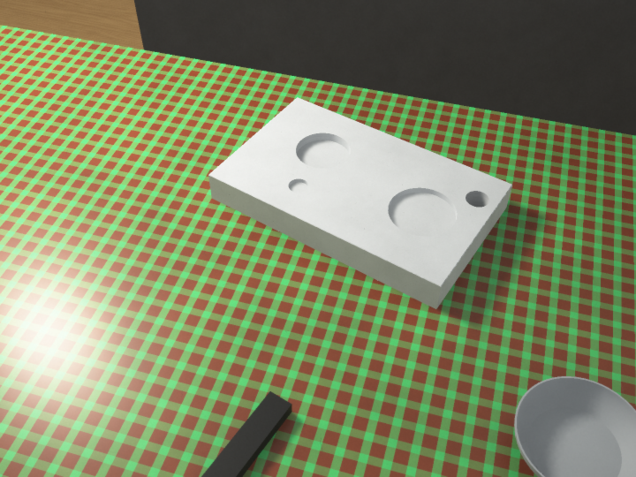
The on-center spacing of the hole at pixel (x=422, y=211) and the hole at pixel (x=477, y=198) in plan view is 1.9 in.
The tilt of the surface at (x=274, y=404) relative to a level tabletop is 0°.
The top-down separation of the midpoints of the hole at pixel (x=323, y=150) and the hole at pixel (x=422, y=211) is 4.3 in.
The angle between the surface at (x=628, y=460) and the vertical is 43°.
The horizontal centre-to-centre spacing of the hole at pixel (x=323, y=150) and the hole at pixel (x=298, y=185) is 1.9 in.
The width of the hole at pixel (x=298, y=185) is 0.7 in.
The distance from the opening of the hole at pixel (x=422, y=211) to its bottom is 0.2 in.
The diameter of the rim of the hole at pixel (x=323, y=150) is 1.9 in.
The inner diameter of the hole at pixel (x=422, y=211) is 2.2 in.
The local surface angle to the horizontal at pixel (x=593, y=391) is 66°.
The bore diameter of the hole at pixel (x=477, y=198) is 0.7 in.
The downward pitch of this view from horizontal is 47°.
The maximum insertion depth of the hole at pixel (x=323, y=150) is 0.3 in.
